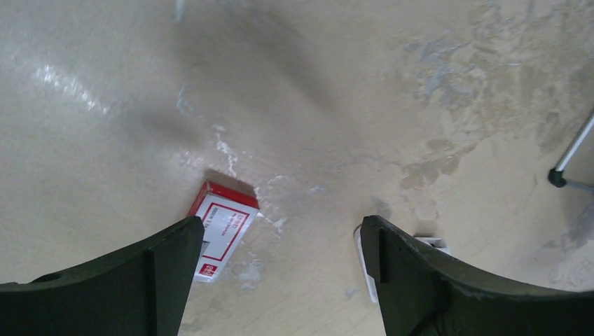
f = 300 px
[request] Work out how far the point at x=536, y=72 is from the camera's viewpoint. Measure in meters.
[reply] about 0.237 m
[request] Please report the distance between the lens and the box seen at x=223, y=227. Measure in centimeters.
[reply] about 19.7 cm
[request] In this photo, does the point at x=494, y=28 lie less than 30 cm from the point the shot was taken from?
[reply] yep
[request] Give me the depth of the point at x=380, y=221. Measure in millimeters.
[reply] about 135 mm
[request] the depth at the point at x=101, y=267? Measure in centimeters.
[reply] about 8.0 cm
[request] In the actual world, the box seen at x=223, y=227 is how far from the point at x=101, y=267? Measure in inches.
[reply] about 4.6 in
